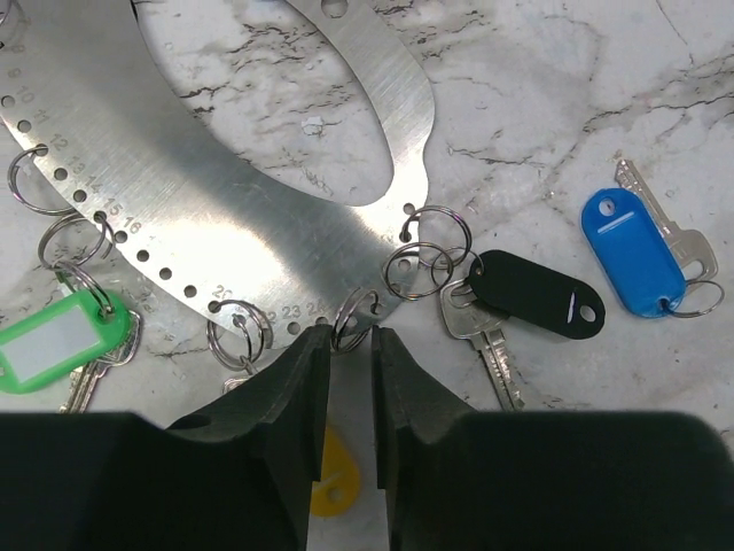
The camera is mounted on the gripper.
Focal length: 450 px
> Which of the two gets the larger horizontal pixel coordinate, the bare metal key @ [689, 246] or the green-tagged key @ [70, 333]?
the bare metal key
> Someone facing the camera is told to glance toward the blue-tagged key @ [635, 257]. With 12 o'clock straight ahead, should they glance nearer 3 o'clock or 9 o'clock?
9 o'clock
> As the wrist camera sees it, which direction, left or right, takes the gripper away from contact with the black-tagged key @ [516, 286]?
left
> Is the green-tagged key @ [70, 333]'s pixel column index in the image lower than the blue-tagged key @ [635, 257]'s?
yes
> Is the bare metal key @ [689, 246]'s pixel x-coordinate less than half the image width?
no
